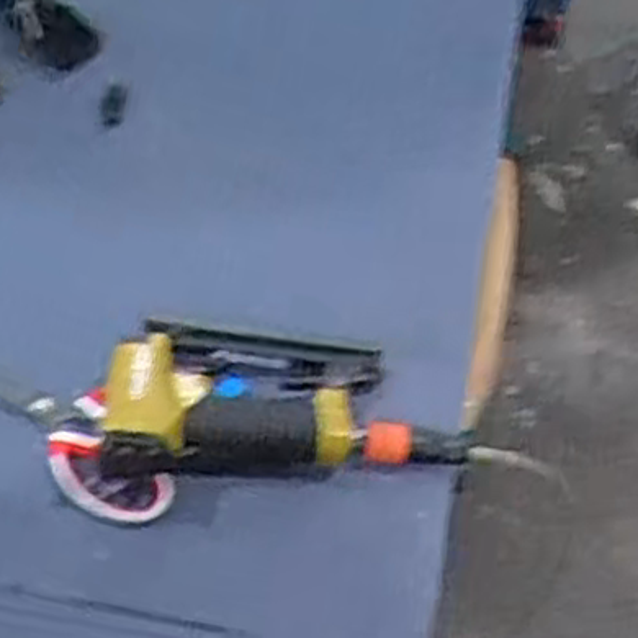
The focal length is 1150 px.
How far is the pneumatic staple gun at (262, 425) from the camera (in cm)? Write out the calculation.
Edge pixels: (100, 447), (468, 443)
True span ~ 26.4 cm
Apparent span = sqrt((468 - 100)**2 + (447 - 443)**2) = 368 px
Depth = focal length * true span / apparent span = 1150 * 26.4 / 368 = 82.5 cm
